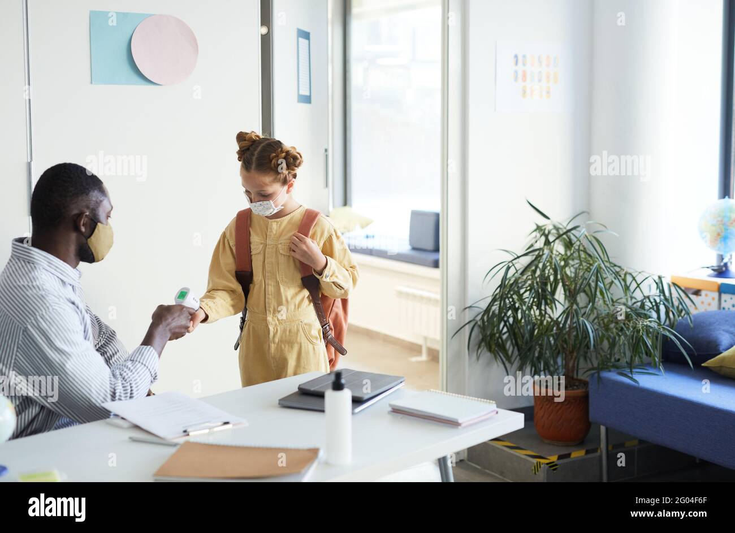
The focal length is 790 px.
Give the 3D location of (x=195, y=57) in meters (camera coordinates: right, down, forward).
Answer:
(-0.76, -0.92, 3.51)

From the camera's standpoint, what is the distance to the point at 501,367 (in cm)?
415

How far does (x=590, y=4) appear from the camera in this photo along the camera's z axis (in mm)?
4242

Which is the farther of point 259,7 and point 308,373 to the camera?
point 259,7

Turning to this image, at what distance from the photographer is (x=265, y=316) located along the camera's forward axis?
2.74 meters

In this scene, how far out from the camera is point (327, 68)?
4.07 m

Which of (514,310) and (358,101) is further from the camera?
(358,101)

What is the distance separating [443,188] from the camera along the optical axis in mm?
3961

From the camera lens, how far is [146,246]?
3479mm

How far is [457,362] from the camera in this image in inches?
159

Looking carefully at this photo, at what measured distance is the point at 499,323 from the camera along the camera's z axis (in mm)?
3816

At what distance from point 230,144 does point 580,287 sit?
5.68 feet

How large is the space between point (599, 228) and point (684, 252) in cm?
61

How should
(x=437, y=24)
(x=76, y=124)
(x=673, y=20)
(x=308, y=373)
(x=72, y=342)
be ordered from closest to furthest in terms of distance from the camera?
1. (x=72, y=342)
2. (x=308, y=373)
3. (x=76, y=124)
4. (x=673, y=20)
5. (x=437, y=24)

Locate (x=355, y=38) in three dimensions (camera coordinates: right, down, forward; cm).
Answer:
(-10, -181, 628)

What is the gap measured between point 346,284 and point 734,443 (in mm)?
1600

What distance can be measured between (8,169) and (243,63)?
44.0 inches

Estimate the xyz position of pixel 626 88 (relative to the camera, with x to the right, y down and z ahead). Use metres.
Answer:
(1.34, -0.92, 4.10)

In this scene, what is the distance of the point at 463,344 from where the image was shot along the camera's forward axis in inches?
159

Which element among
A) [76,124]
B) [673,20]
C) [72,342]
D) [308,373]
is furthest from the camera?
[673,20]

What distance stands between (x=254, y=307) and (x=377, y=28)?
154 inches

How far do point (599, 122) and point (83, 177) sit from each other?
296 cm

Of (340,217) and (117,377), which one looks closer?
(117,377)
